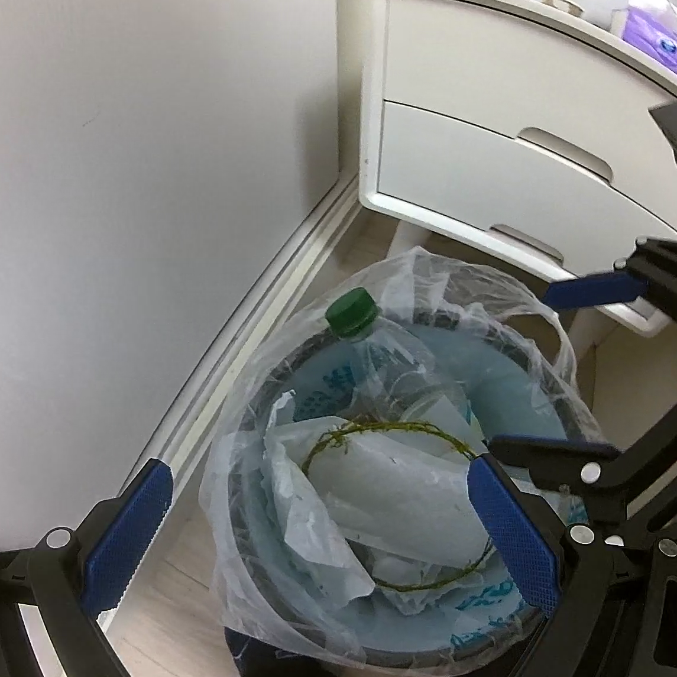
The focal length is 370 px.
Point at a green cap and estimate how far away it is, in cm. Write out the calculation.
Location: (353, 311)
Opposite edges: (330, 327), (372, 299)
Size in pixels = √((372 − 330)² + (327 − 299)²) = 50 px
True size ≈ 3.2 cm
Depth = focal length × true size / size in pixels = 370 × 3.2 / 50 = 23.7 cm
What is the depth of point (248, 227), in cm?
45.5
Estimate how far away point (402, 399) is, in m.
0.250
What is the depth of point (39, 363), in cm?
23.2
